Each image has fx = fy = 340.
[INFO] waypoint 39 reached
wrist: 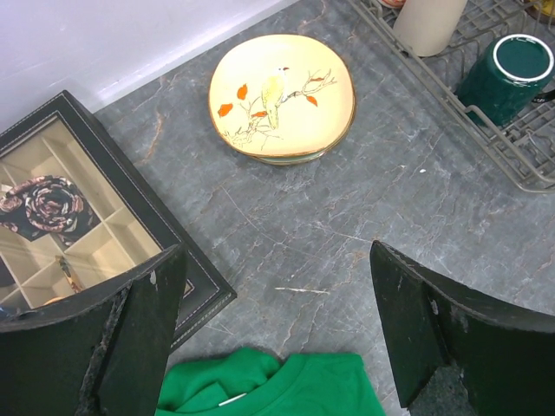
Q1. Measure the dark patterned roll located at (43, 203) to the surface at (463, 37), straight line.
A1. 63.5 centimeters

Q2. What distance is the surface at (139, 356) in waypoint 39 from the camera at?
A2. 10.0 centimeters

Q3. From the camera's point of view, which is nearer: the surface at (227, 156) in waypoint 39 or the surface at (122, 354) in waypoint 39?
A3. the surface at (122, 354) in waypoint 39

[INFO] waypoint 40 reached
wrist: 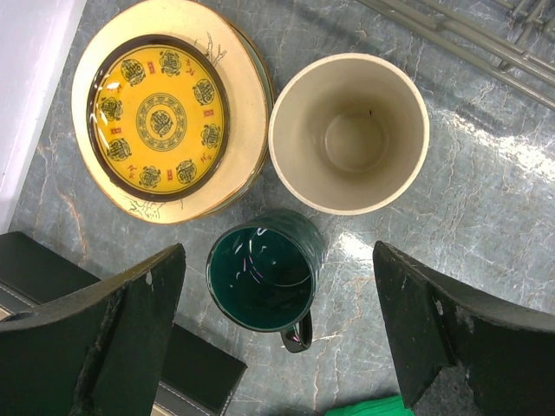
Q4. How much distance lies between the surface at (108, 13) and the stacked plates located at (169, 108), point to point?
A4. 13.3 centimeters

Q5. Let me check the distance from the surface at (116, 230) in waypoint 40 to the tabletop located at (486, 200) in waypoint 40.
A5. 38.3 centimeters

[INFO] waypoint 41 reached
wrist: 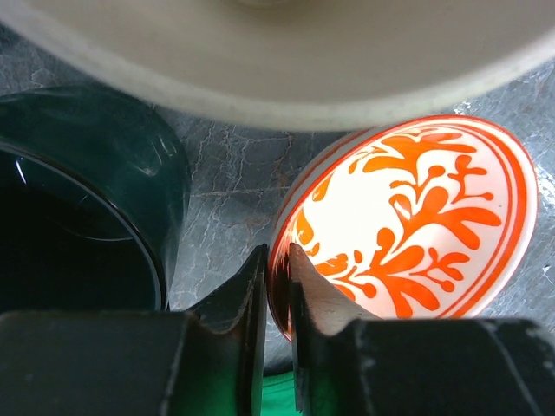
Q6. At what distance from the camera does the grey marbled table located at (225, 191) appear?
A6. 17.8 centimeters

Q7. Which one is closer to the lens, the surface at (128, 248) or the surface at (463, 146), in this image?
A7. the surface at (463, 146)

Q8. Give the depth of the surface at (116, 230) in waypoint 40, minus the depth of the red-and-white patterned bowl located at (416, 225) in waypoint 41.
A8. 22.0 centimeters

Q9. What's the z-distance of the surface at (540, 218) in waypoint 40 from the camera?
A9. 28.1 centimeters

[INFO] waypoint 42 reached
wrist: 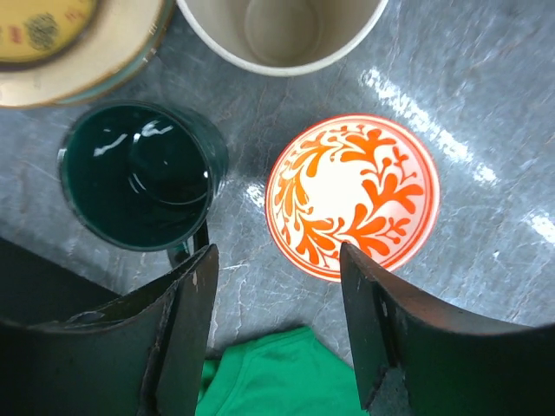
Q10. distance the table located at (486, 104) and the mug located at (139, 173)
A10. 27.6 centimeters

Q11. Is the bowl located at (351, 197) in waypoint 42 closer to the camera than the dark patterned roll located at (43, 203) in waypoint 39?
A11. yes

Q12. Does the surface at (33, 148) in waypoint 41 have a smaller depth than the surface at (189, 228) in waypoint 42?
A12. yes

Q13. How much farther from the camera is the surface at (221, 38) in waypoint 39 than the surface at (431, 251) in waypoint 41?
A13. 37.3 centimeters

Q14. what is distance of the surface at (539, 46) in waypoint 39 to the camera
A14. 40.6 centimeters

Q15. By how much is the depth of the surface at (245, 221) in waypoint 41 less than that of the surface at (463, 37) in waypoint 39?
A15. 33.7 centimeters

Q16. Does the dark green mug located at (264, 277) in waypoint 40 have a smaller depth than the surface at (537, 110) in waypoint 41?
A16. no

